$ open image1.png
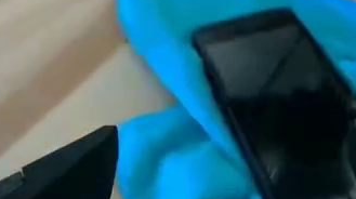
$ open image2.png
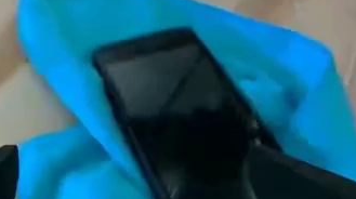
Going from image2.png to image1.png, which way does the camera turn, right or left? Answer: left
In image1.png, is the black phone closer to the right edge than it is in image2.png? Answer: yes
